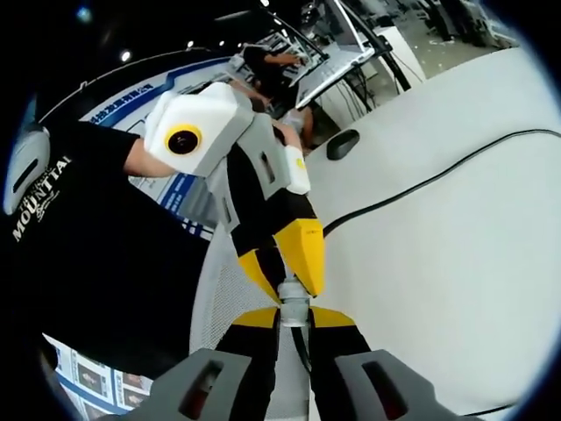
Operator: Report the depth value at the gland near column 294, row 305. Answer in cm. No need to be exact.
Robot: 11 centimeters
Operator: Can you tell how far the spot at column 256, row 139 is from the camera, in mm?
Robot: 122 millimeters
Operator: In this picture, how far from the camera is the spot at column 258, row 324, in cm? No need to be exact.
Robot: 8 centimeters
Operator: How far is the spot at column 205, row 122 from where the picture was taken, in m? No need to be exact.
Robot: 0.10 meters
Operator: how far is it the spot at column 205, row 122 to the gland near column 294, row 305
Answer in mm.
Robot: 130 millimeters
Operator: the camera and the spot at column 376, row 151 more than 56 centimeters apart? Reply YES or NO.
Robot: NO
